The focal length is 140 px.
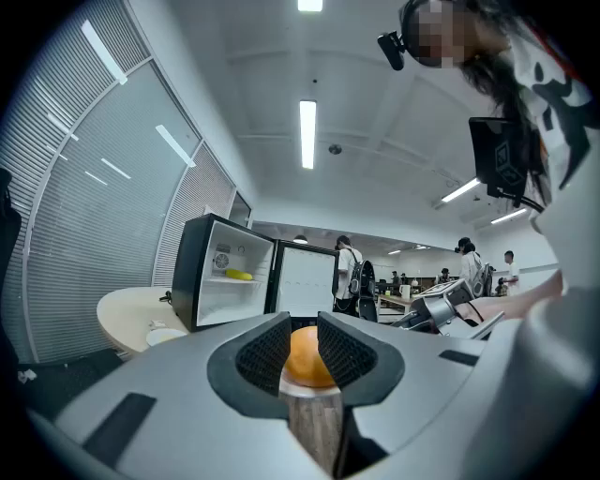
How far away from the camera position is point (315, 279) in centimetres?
83.3

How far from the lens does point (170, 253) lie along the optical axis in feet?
3.839

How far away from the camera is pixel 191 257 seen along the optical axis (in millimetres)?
491

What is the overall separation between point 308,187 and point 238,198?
5.710 ft

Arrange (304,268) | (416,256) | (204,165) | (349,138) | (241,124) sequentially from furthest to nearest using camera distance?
(416,256), (349,138), (241,124), (204,165), (304,268)

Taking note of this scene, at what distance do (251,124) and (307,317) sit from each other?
332.9 centimetres

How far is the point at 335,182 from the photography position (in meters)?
3.479

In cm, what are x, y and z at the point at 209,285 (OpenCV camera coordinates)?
(-48.7, 23.7, 66.0)

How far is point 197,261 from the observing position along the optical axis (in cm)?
45.4

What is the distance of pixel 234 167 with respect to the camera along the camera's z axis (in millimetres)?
2295

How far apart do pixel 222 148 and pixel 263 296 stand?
231.1cm

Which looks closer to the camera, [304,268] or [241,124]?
[304,268]

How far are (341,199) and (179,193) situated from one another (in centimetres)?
326.1

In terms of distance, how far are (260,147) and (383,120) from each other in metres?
2.623

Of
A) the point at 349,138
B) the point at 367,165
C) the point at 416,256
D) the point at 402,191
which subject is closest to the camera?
the point at 349,138

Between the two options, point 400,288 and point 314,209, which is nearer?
point 400,288

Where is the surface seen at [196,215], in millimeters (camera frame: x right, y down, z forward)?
(-1331, -330, 1548)

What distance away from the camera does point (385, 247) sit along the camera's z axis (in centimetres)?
433.9

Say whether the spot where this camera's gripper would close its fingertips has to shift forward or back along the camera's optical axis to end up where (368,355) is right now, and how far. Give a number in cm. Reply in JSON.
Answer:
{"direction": "back", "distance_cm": 5.5}

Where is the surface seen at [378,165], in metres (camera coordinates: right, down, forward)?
(1.838, -1.809, 2.906)

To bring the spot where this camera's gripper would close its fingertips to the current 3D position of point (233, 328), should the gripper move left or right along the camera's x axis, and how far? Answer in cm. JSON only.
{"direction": "left", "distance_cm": 5.0}

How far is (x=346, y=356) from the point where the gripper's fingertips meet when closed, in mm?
47

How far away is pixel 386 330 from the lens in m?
0.069

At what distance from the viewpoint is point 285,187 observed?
3.515 metres

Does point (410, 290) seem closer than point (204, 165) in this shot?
No

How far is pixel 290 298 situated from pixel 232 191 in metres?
2.334

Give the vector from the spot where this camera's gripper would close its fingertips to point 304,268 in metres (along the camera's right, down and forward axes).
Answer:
(0.010, 0.109, 0.713)
